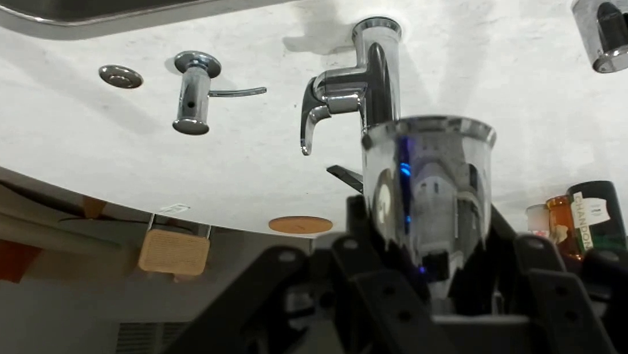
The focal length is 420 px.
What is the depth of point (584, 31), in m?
0.39
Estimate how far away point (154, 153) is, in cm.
73.5
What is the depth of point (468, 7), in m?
0.41
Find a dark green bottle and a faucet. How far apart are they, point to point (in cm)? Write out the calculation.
Dark green bottle: pixel (594, 198), depth: about 91.6 cm
Faucet: pixel (354, 89), depth: about 40.4 cm
Gap in the image plane: about 55.5 cm
Depth gap = 91.6 - 40.4 = 51.2 cm
Total distance = sqrt(gap in the image plane^2 + depth gap^2) = sqrt(55.5^2 + 51.2^2) = 75.5 cm
